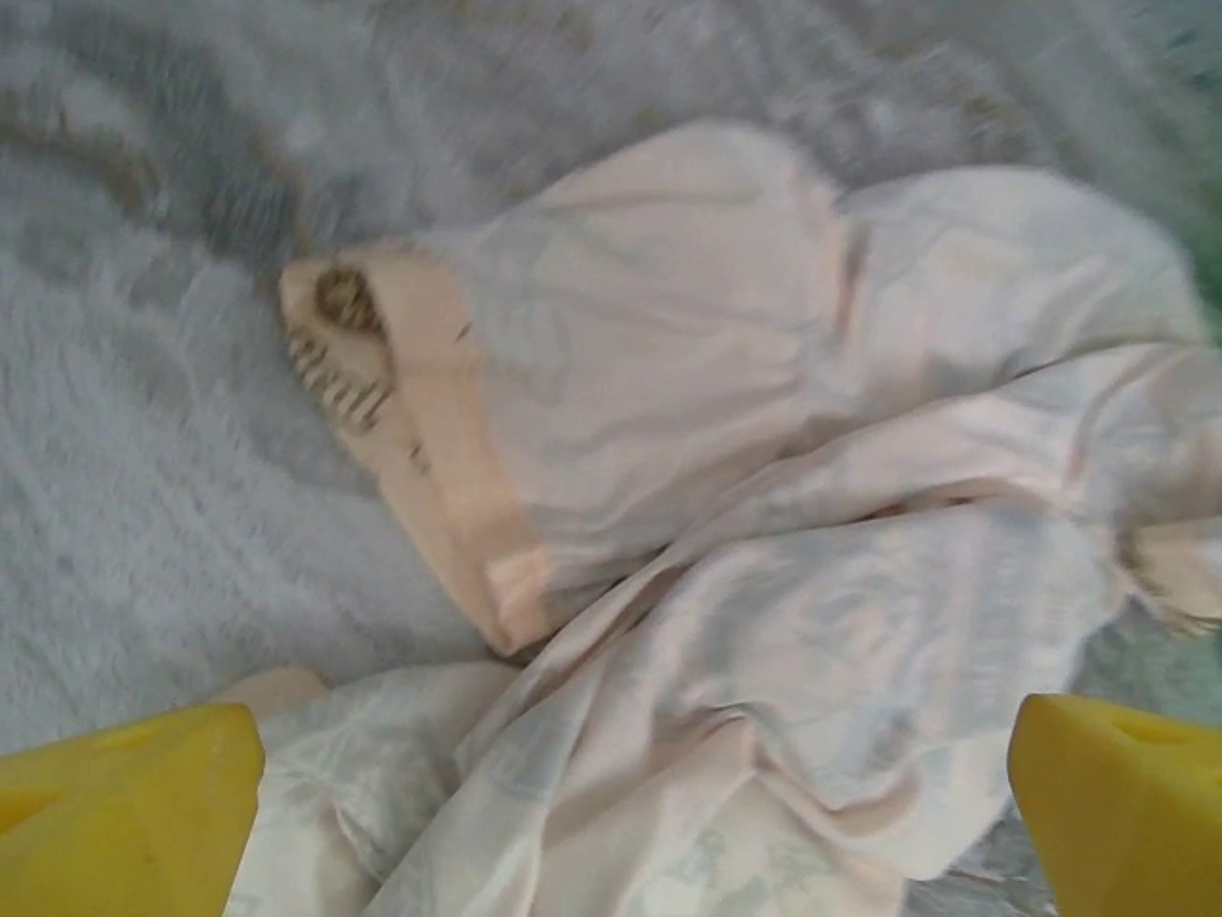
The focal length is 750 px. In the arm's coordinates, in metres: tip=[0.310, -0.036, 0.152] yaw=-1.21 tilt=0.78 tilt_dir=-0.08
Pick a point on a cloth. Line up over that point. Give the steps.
Cloth: pixel (850, 449)
Spot straight below the gripper: (446, 688)
Gap right in the image ~ 0.116 m
Gap up in the image ~ 0.074 m
Image right, in the arm's axes = (cos(yaw), sin(yaw)) = (cos(-1.21), sin(-1.21)) = (0.353, -0.936)
Image up, in the arm's axes = (-sin(yaw), cos(yaw)) = (0.936, 0.353)
Move = gap right * image right + gap up * image up = 0.116 * (0.353, -0.936) + 0.074 * (0.936, 0.353) = (0.110, -0.082) m
Target = tip + move = (0.310, -0.036) + (0.110, -0.082) = (0.420, -0.118) m
Length of the move = sqrt(0.110**2 + (-0.082)**2) = 0.137 m
Lined up already (within 0.02 m)? 0.137 >= 0.02, so no
